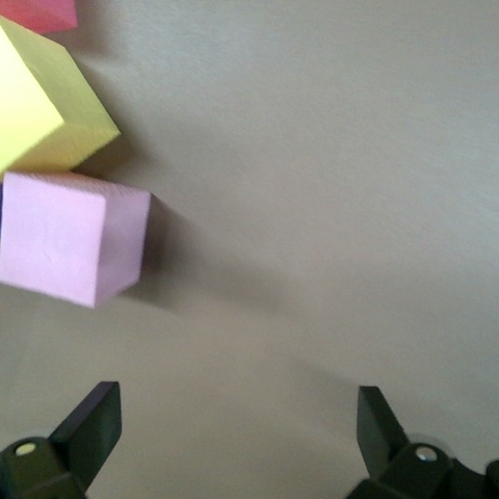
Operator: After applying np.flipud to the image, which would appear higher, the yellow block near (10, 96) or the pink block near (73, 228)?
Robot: the pink block
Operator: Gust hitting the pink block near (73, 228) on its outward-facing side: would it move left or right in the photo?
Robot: right
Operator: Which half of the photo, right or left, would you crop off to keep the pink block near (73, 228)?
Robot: right
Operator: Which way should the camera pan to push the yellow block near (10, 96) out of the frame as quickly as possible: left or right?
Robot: right
